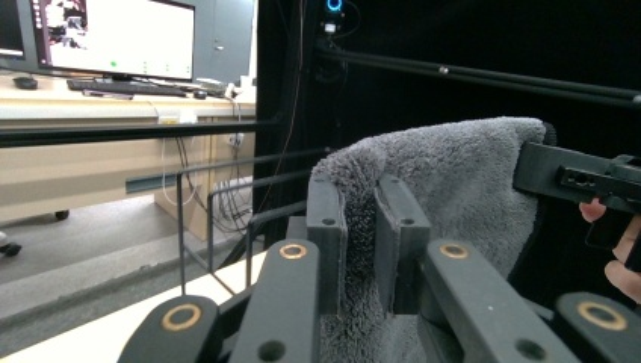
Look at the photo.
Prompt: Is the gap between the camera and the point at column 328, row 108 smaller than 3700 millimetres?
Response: Yes.

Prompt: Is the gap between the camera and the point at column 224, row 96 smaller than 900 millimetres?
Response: No.

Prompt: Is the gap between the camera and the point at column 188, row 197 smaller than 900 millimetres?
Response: No.

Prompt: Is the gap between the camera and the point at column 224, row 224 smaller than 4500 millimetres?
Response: Yes.

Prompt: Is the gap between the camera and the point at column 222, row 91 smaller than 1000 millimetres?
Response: No.

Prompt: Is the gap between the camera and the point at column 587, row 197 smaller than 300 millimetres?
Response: Yes.

